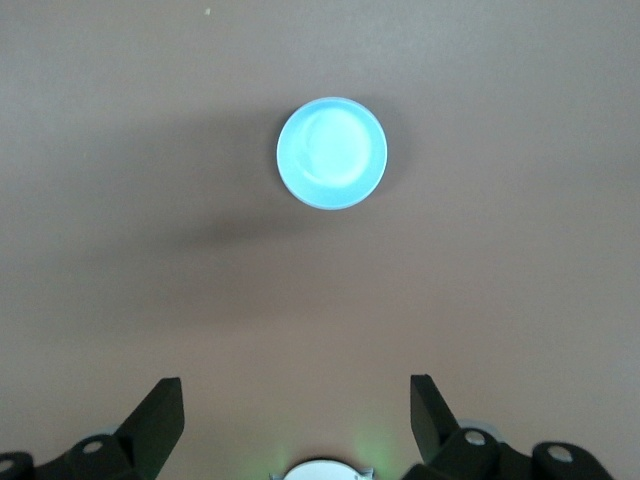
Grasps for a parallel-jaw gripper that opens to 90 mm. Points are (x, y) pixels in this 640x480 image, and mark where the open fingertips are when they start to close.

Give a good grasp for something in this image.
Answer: [[321, 165], [321, 217]]

